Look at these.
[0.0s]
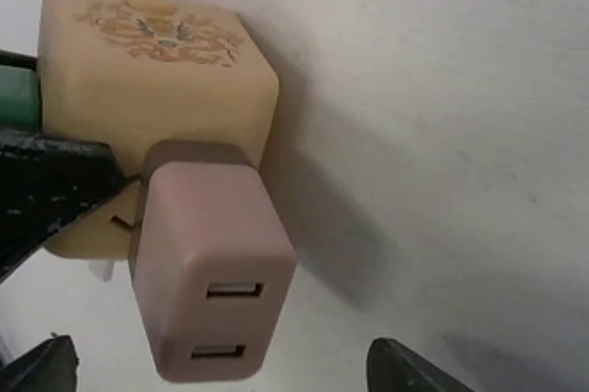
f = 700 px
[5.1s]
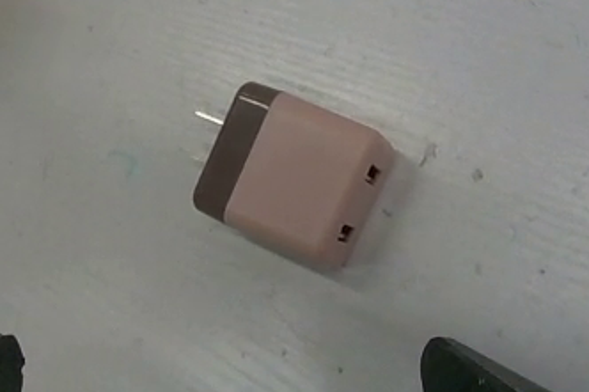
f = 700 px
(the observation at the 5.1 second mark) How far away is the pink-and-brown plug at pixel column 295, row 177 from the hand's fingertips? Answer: approximately 0.063 meters
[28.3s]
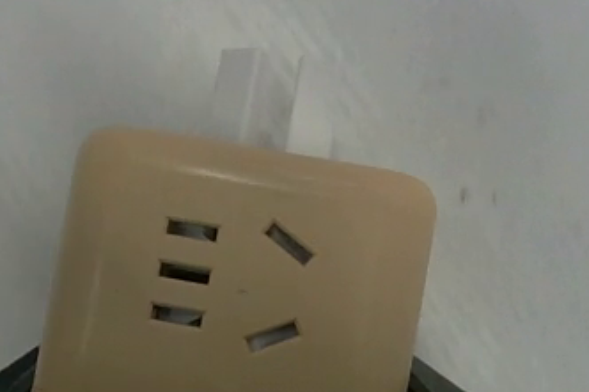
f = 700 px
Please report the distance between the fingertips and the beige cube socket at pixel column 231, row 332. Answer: approximately 0.048 meters
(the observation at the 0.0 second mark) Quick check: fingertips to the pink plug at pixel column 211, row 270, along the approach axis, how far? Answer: approximately 0.007 meters
